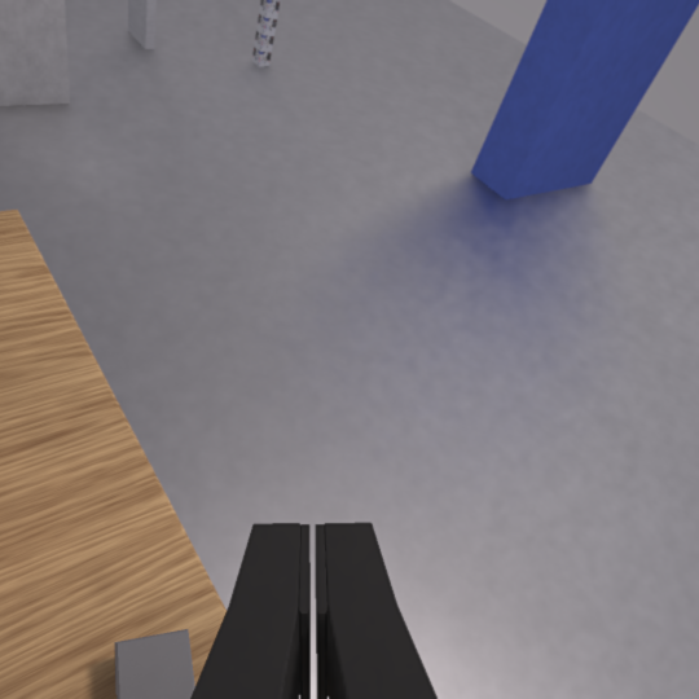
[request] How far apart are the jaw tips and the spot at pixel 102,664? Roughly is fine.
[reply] approximately 18 cm
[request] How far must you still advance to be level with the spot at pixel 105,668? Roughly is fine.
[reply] approximately 9 cm
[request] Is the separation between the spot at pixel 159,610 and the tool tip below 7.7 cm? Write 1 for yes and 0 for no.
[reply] 0
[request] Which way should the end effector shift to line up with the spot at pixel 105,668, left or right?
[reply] left
